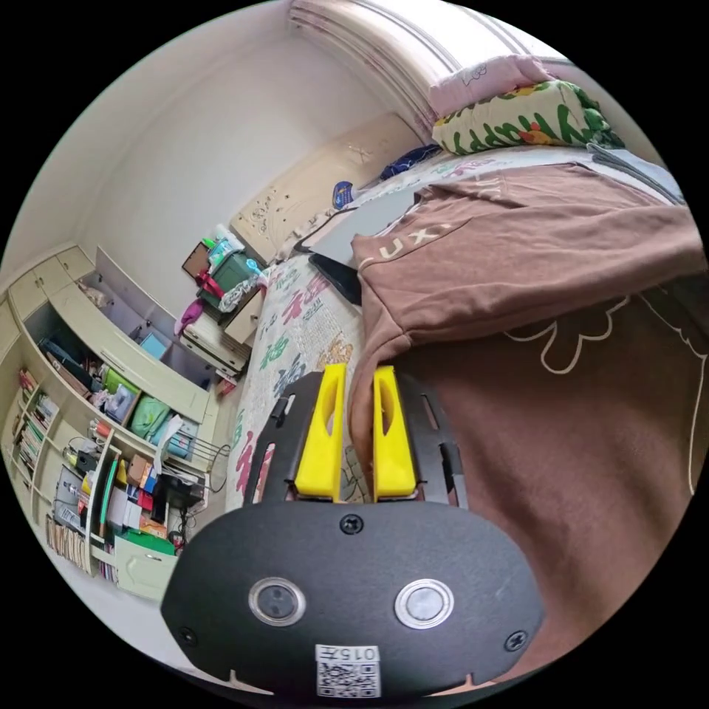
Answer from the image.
Guess how far point (238, 231) is from the lens. [meters]
approximately 1.438 meters
Is point (511, 438) more distant from the camera than 0.15 meters?
no
Point (320, 486) or point (343, 356), which one's closer?
point (320, 486)
need distance point (331, 195) to point (238, 231)
[meters]
approximately 0.866 meters
Can you tell me which is farther away, point (331, 195) or point (300, 490)?
point (331, 195)
What distance is point (504, 521) from the camera at (meters)?
approximately 0.076 meters
Any idea how far point (320, 486) is from point (511, 438) (meters)?
approximately 0.105 meters
